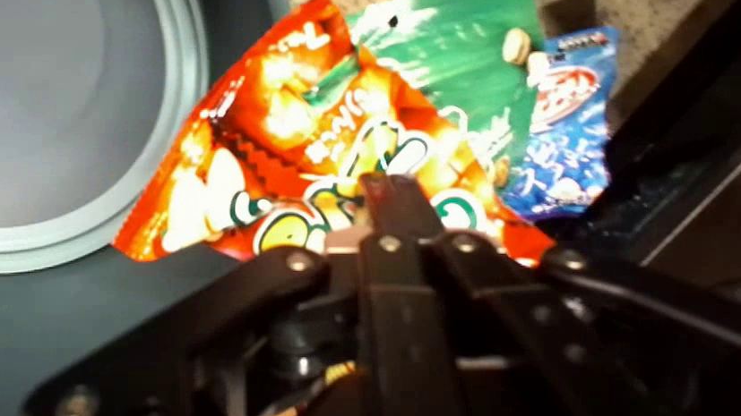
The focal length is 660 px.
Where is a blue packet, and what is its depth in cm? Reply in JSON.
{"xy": [560, 175], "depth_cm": 37.6}
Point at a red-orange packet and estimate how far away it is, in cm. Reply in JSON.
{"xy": [309, 117], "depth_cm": 16.7}
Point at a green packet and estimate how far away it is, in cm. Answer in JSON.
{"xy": [433, 32], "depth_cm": 33.3}
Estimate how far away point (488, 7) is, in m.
0.33
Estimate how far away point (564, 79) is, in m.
0.35
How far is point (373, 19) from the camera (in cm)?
33.0
